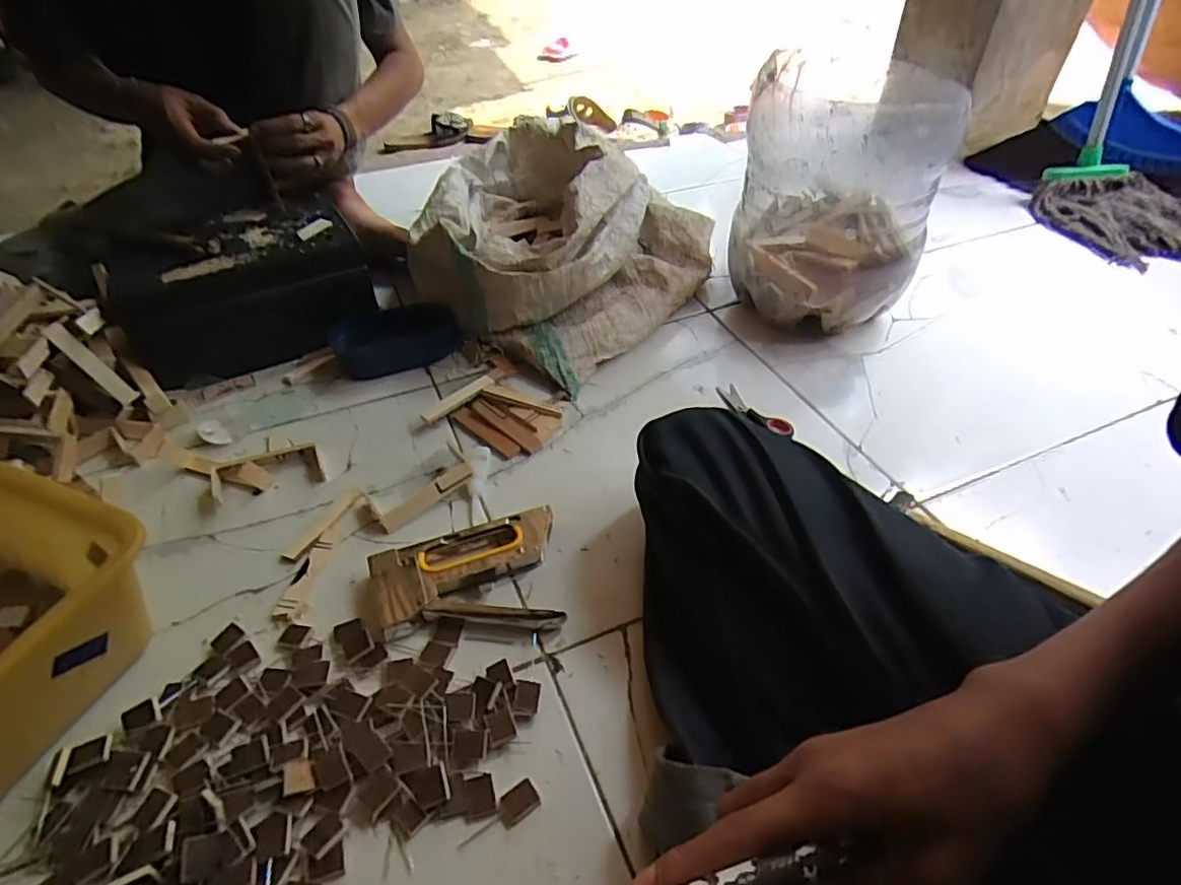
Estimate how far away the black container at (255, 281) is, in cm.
81.4
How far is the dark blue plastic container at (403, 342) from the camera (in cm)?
81.2
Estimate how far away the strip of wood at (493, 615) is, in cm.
52.8
